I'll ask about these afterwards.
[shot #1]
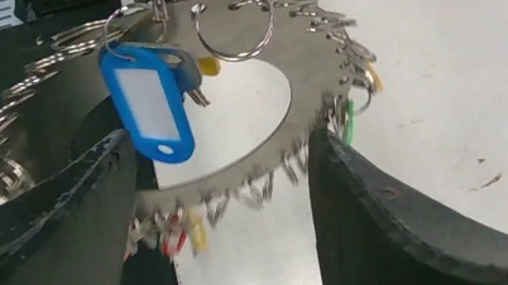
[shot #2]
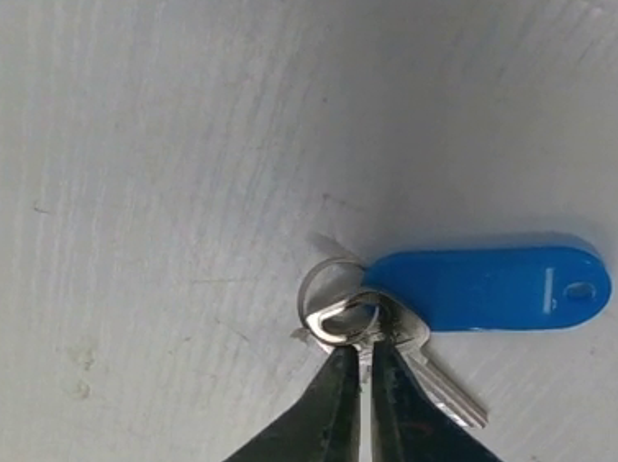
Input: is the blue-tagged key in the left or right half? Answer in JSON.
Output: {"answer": "right"}
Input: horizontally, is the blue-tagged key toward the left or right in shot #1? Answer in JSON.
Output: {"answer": "left"}
